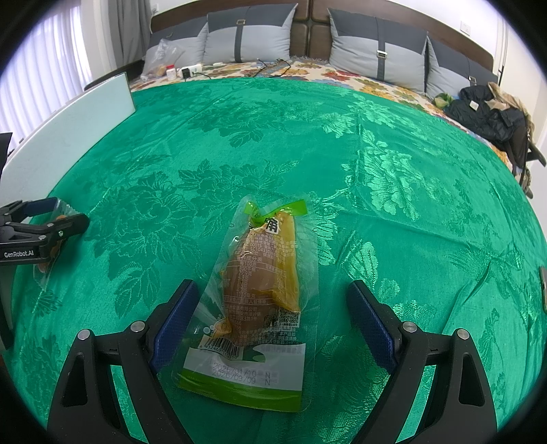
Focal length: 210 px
depth reading for the point at (335, 385):
8.4 cm
depth reading for the point at (230, 302):
10.0 cm
depth reading for the point at (234, 291):
10.0 cm
depth reading for the point at (160, 164):
20.3 cm
depth reading for the point at (396, 252):
13.2 cm
depth reading for the point at (158, 78):
95.4 cm
